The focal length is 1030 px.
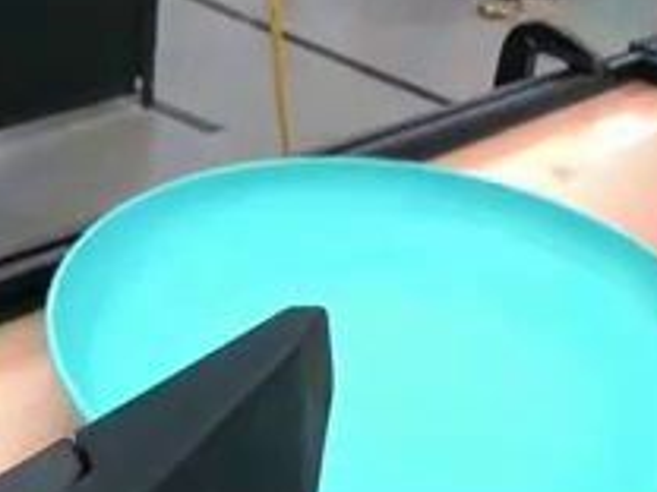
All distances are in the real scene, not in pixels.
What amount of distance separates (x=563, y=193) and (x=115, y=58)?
91.74 inches

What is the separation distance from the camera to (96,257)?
1.298ft

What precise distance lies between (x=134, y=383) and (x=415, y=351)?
111 mm

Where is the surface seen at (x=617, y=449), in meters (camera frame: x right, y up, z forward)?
(0.105, -0.074, 0.364)

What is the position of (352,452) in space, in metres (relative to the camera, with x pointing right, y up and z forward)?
(0.010, -0.070, 0.361)

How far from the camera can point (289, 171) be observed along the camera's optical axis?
466mm

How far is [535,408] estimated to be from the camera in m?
0.392

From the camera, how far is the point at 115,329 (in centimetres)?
38.6

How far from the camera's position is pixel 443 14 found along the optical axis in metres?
4.012

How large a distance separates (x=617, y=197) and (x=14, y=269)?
1.065ft

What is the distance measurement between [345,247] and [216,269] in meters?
0.062

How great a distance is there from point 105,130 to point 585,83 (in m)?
2.121

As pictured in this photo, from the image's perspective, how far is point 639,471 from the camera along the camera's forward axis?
0.351 metres

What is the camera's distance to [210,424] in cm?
8.1

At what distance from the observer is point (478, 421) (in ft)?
1.261

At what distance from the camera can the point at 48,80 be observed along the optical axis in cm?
259.7

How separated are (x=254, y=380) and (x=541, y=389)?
329 millimetres

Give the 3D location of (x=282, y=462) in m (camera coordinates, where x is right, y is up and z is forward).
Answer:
(-0.004, -0.019, 0.094)
